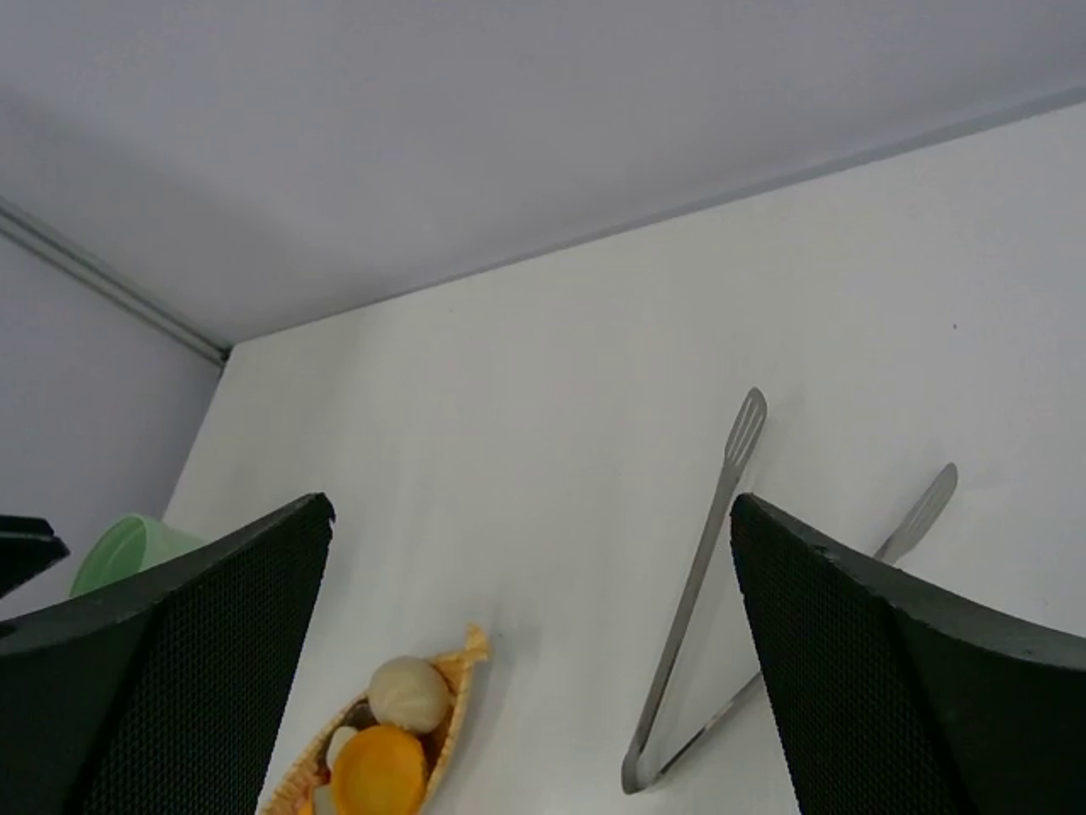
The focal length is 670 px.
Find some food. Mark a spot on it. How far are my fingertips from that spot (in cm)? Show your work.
Where the fingertips would meet: at (526, 503), depth ~ 14.9 cm
Food: at (409, 695), depth ~ 45.8 cm
Forward = object depth - fingertip depth = 45.8 - 14.9 = 30.9 cm
Right of the fingertips ~ -8.8 cm
Down from the fingertips ~ 17.5 cm
Distance = sqrt(forward**2 + right**2 + down**2) = sqrt(30.9**2 + (-8.8)**2 + 17.5**2) = 36.6 cm
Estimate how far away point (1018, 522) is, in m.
0.375
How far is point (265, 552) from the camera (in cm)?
11.4
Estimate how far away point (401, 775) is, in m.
0.439
